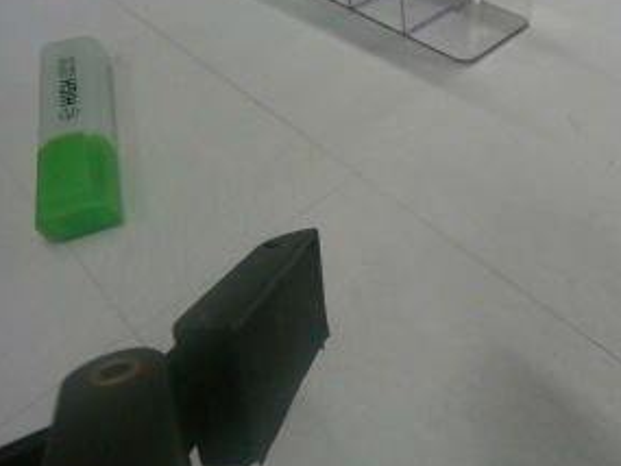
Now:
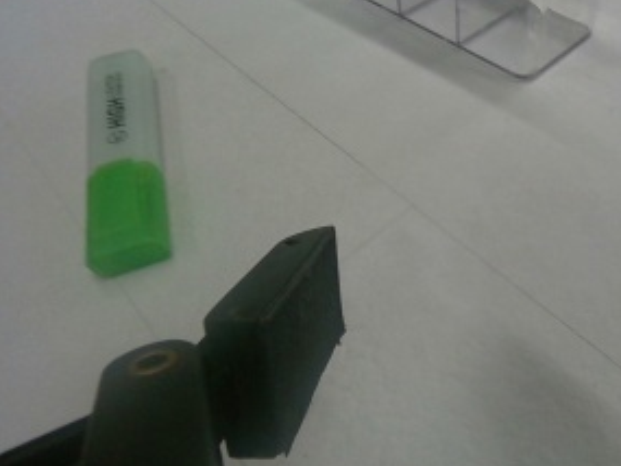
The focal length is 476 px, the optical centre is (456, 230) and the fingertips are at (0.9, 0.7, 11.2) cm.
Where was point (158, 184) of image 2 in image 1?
[110, 155]
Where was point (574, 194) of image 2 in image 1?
[509, 162]
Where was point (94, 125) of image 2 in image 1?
[46, 102]
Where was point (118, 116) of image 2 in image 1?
[71, 94]
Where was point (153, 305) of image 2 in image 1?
[104, 265]
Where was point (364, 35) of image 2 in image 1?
[316, 27]
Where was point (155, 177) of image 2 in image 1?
[107, 149]
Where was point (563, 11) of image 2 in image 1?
[501, 4]
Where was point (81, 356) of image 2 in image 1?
[29, 313]
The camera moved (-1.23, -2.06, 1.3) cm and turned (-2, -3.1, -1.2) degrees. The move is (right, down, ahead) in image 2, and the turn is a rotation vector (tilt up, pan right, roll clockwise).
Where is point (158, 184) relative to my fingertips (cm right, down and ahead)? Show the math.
Match in image 1: (110, 155)
Lens distortion: small
Corrected for the turn = (110, 155) rotated by (2, 3.1, 1.2) degrees = (148, 134)
Disparity in y = 134 - 184 = -50 px
Pixels from centre = 134 - 230 = -96 px
Depth = (focal length * move down - pixels from centre * move ahead) / disparity = (476 * (-2.06) - (-96) * 1.3) / (-50) = (-980.56 - (-124.8)) / (-50) = -855.76 / (-50) = 17.1 cm
Right of the camera = (x - centre x) * depth / focal length = (158 - 456) * 17.1 / 476 = -10.7 cm
Down from the camera = (y - centre y) * depth / focal length = (184 - 230) * 17.1 / 476 = -1.7 cm
From the fingertips = (right, down, depth) - fingertips = (-10.7, -1.7, 17.1) - (0.9, 0.7, 11.2) = (-11.6, -2.4, 5.9) cm
Between the fingers? no
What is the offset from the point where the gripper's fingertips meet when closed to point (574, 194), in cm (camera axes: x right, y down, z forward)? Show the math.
Match in image 1: (509, 162)
Lens distortion: small
Corrected for the turn = (509, 162) rotated by (2, 3.1, 1.2) degrees = (537, 146)
Disparity in y = 146 - 194 = -48 px
Pixels from centre = 146 - 230 = -84 px
Depth = (focal length * move down - pixels from centre * move ahead) / disparity = (476 * (-2.06) - (-84) * 1.3) / (-48) = (-980.56 - (-109.2)) / (-48) = -871.36 / (-48) = 18.2 cm
Right of the camera = (x - centre x) * depth / focal length = (574 - 456) * 18.2 / 476 = 4.5 cm
Down from the camera = (y - centre y) * depth / focal length = (194 - 230) * 18.2 / 476 = -1.4 cm
From the fingertips = (right, down, depth) - fingertips = (4.5, -1.4, 18.2) - (0.9, 0.7, 11.2) = (3.6, -2.1, 7.0) cm
Between the fingers? no
